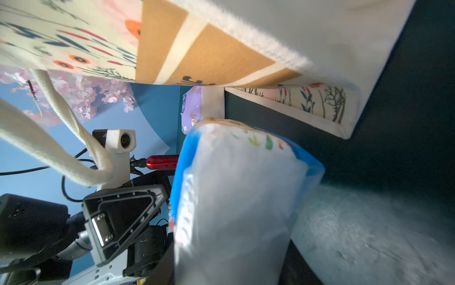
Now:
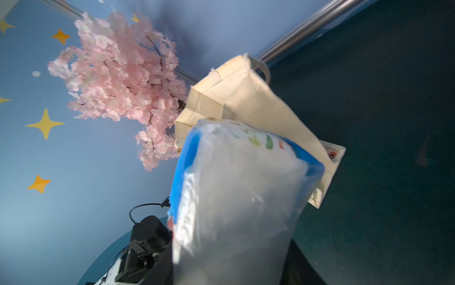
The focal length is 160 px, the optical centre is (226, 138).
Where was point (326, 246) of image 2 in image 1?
[384, 218]
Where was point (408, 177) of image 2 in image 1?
out of view
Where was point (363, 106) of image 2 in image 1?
out of view
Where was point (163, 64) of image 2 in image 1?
out of view
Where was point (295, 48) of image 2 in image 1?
out of view
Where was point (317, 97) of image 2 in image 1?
out of view
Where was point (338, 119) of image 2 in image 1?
out of view
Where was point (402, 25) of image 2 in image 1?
out of view
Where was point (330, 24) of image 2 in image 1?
out of view
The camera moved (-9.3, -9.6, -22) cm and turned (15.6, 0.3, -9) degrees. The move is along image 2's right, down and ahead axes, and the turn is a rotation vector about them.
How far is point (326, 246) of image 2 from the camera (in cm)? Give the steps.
Same point in image 1: (384, 218)
Lens distortion: small, but non-square pixels can throw off triangulation
Depth by eye ≈ 32.2 cm
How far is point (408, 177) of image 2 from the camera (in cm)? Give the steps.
Same point in image 1: out of view, so can't triangulate
Depth by eye ≈ 26.2 cm
